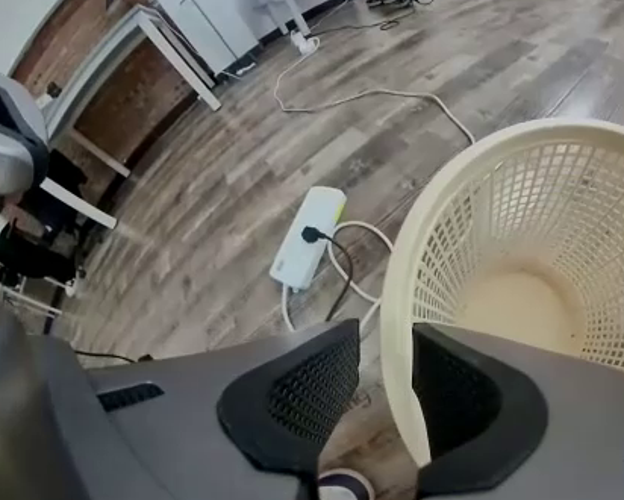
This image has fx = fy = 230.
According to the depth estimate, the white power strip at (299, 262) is 47.6 centimeters from the camera.
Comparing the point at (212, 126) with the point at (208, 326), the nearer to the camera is the point at (208, 326).
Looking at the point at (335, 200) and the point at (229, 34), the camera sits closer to the point at (335, 200).
